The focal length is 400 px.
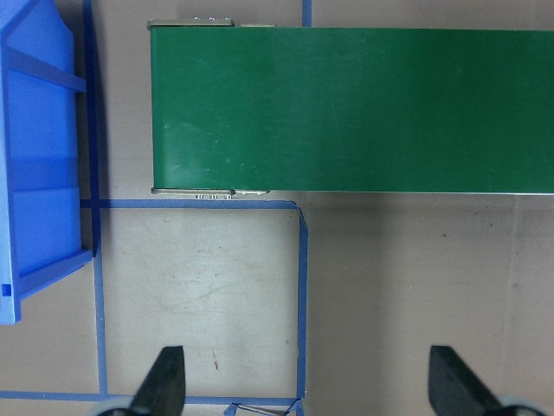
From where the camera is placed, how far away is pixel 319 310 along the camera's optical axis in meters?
0.472

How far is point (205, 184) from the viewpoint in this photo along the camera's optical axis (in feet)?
1.266

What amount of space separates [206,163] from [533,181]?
31.2 cm

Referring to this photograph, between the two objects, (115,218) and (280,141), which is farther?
(115,218)

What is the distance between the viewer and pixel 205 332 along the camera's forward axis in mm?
478

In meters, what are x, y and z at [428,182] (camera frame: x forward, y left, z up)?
(0.382, -0.141, 0.024)

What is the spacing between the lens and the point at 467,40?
0.369 meters

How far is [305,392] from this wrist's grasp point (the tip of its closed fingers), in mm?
364

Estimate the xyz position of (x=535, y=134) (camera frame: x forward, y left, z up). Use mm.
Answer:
(376, -240, 68)

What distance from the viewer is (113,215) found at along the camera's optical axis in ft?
1.523

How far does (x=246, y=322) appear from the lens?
0.476 m

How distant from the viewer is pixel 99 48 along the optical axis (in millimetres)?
443

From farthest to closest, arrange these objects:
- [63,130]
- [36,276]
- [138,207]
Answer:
[138,207], [63,130], [36,276]

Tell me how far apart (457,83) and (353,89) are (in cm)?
9.7

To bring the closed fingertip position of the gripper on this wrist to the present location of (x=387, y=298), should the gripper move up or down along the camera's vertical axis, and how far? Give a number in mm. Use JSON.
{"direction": "down", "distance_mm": 48}

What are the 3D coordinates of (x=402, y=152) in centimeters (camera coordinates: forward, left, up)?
(38.0, -11.6, 5.2)

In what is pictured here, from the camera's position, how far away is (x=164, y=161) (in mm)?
383

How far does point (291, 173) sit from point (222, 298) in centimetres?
18.4

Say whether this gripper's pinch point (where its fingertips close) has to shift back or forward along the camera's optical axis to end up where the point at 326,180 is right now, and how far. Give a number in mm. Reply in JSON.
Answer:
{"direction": "forward", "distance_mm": 224}

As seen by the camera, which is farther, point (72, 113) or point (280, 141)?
point (72, 113)

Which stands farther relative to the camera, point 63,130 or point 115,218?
point 115,218

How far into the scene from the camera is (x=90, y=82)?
0.447 m

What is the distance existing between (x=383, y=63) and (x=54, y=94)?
324mm

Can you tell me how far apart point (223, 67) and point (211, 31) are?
3.3 cm

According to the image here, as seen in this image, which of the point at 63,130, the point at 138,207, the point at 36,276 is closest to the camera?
the point at 36,276

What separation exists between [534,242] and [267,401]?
0.365m

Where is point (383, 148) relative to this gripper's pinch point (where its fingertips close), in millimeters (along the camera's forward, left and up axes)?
(220, -86, 114)
